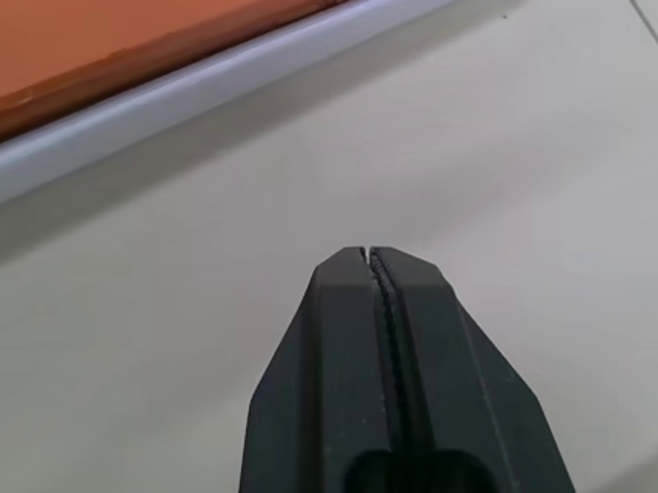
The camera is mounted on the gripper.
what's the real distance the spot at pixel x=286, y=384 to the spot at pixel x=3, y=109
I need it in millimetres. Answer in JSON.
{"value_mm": 88}

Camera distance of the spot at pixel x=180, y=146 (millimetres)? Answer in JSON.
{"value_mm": 136}

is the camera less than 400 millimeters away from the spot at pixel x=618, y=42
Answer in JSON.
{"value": true}

